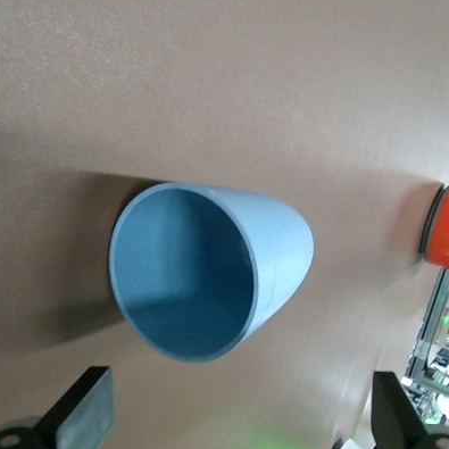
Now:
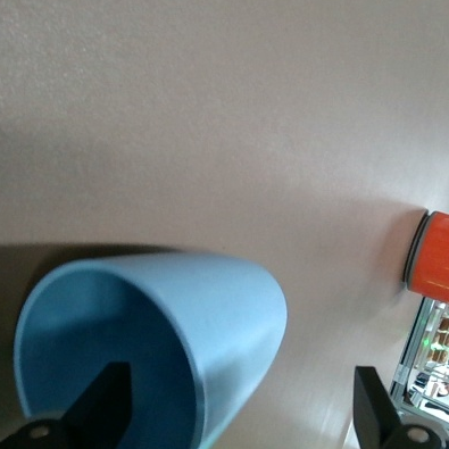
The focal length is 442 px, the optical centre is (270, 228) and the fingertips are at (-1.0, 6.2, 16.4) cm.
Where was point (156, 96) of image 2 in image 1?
[203, 75]
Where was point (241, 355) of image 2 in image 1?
[279, 272]
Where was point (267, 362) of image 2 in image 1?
[293, 288]
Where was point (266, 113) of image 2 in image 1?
[290, 89]
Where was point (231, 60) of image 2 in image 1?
[260, 45]
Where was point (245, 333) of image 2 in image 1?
[284, 256]
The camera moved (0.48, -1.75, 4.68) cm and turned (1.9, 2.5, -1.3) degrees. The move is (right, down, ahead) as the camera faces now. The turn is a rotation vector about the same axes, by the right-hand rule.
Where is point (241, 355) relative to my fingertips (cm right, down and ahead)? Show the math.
In image 1: (279, 272)
Lens distortion: small
Without the rotation = (279, 272) rotated by (-1.9, -2.5, 1.3) degrees = (259, 287)
Disparity in y = 287 - 355 = -68 px
Pixels from centre = 287 - 228 = 59 px
Depth = (focal length × move down - pixels from centre × move ahead) / disparity = (442 × (-1.75) - 59 × 4.68) / (-68) = (-773.5 - 276.12) / (-68) = -1049.62 / (-68) = 15.4 cm
Right of the camera = (x - centre x) × depth / focal length = (241 - 270) × 15.4 / 442 = -1.0 cm
Down from the camera = (y - centre y) × depth / focal length = (355 - 228) × 15.4 / 442 = 4.4 cm
Offset = (right, down, depth) - fingertips = (-1.0, 4.4, 15.4) - (-1.0, 6.2, 16.4) = (0.0, -1.8, -1.0) cm
Between the fingers? no
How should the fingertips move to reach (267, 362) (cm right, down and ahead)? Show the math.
In image 1: (293, 288)
Lens distortion: small
Without the rotation = (293, 288) rotated by (-1.9, -2.5, 1.3) degrees = (272, 303)
Disparity in y = 303 - 362 = -59 px
Pixels from centre = 303 - 228 = 75 px
Depth = (focal length × move down - pixels from centre × move ahead) / disparity = (442 × (-1.75) - 75 × 4.68) / (-59) = (-773.5 - 351) / (-59) = -1124.5 / (-59) = 19.1 cm
Right of the camera = (x - centre x) × depth / focal length = (267 - 270) × 19.1 / 442 = -0.1 cm
Down from the camera = (y - centre y) × depth / focal length = (362 - 228) × 19.1 / 442 = 5.8 cm
Offset = (right, down, depth) - fingertips = (-0.1, 5.8, 19.1) - (-1.0, 6.2, 16.4) = (0.9, -0.4, 2.7) cm
Between the fingers? no
